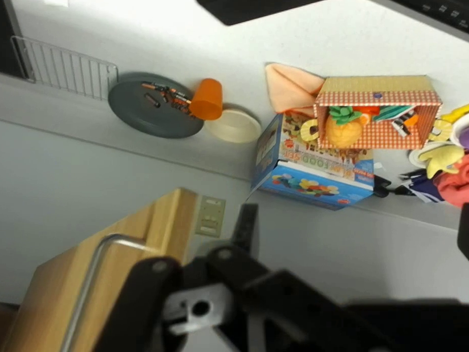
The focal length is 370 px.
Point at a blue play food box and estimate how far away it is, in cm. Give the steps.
Pixel: (321, 177)
Endpoints: (257, 148), (373, 174)
Size in the image = sqrt((373 - 257)^2 + (174 - 148)^2) = 119 px
Actual size: about 33.7 cm
Distance = focal length * actual size / size in the image = 370 * 33.7 / 119 = 104.8 cm
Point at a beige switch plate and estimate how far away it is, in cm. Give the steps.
Pixel: (213, 205)
Endpoints: (207, 235), (213, 197)
Size in the image = sqrt((213 - 207)^2 + (235 - 197)^2) = 38 px
Actual size: about 11.7 cm
Distance = focal length * actual size / size in the image = 370 * 11.7 / 38 = 113.9 cm
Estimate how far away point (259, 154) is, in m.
1.084
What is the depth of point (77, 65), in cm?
91.4
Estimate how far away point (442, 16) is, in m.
0.797
